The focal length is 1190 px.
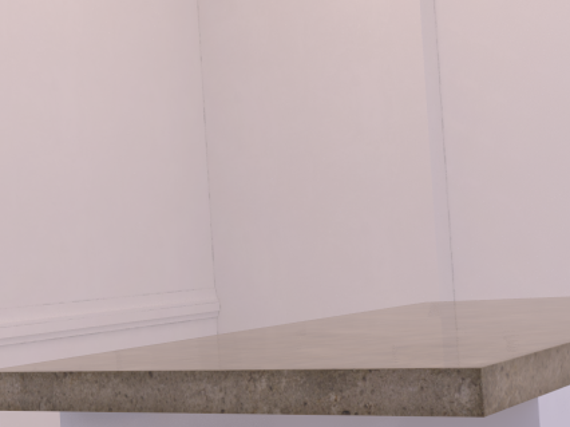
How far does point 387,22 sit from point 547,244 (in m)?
1.16

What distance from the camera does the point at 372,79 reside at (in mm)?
5059

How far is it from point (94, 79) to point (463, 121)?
154cm

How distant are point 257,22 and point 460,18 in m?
0.96

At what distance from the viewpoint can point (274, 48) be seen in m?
5.34

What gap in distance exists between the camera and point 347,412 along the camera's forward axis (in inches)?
45.2

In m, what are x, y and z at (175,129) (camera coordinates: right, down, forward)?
(-0.49, -0.38, 5.38)

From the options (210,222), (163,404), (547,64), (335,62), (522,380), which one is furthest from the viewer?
(210,222)

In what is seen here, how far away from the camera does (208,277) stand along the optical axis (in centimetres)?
550

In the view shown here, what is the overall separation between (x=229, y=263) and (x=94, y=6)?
4.29ft

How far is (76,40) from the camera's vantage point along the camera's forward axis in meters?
4.89

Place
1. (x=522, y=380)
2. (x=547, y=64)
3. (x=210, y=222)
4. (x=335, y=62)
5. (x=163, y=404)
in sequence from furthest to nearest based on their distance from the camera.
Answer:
1. (x=210, y=222)
2. (x=335, y=62)
3. (x=547, y=64)
4. (x=163, y=404)
5. (x=522, y=380)

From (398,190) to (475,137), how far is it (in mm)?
397

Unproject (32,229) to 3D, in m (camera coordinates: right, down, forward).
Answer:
(-0.96, 0.06, 4.62)

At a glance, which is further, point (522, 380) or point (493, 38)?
point (493, 38)

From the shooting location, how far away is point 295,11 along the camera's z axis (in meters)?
5.28

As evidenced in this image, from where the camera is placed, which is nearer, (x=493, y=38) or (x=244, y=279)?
(x=493, y=38)

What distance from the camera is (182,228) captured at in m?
5.37

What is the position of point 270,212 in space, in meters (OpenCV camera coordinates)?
(-0.06, -0.01, 5.35)

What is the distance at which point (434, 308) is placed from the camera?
213cm

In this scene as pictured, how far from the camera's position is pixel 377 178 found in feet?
16.6

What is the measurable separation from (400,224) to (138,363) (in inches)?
144
